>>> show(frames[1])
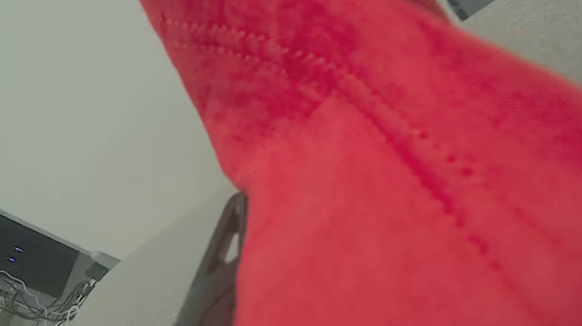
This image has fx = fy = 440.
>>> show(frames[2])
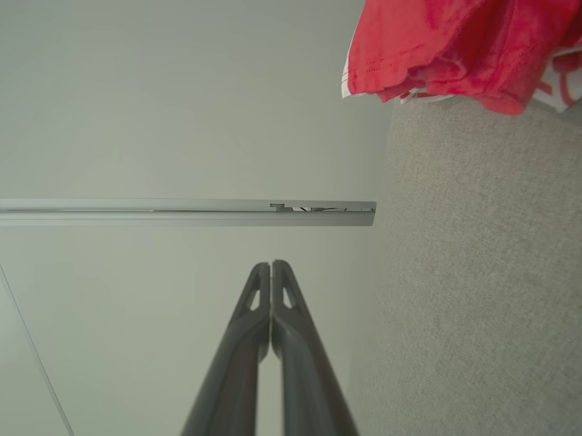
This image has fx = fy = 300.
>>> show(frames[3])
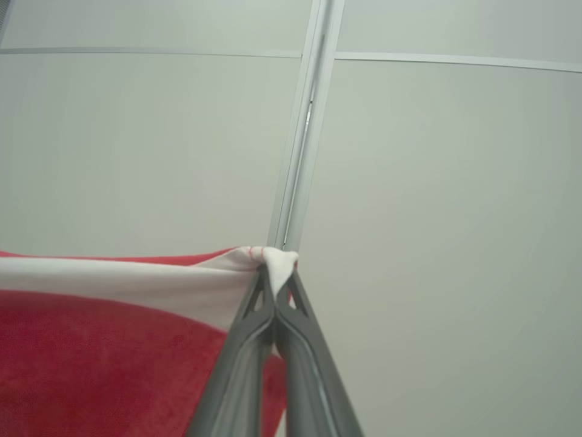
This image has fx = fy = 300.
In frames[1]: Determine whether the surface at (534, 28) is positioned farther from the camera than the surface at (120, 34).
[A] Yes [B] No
[B]
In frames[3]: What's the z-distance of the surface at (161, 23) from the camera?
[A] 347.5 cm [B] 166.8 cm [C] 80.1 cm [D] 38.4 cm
[C]
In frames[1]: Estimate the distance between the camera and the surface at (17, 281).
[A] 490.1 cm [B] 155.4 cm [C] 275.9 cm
[B]
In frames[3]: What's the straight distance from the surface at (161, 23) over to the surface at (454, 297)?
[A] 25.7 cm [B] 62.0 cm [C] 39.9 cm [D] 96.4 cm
[D]
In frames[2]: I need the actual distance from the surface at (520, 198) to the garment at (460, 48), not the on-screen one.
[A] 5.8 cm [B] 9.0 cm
[B]
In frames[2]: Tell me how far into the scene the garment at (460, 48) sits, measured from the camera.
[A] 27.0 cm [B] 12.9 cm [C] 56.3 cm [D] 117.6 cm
[B]
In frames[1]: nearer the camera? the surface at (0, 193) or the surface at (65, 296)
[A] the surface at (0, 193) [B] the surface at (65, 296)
[A]
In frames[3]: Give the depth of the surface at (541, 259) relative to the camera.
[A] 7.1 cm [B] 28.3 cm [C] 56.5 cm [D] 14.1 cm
[C]
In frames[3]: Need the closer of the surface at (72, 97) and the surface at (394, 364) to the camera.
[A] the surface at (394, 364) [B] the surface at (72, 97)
[A]
